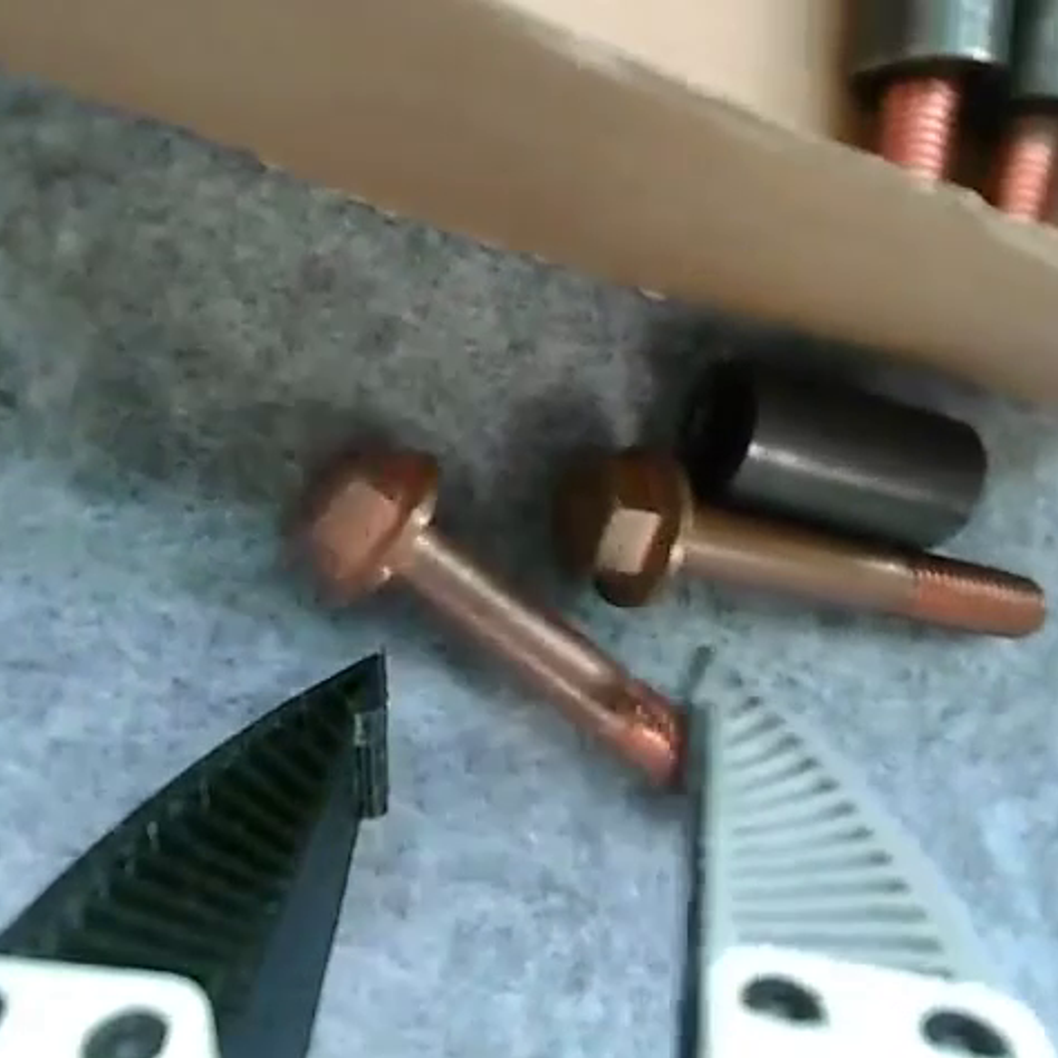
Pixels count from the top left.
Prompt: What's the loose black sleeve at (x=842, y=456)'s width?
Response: roughly 17 mm

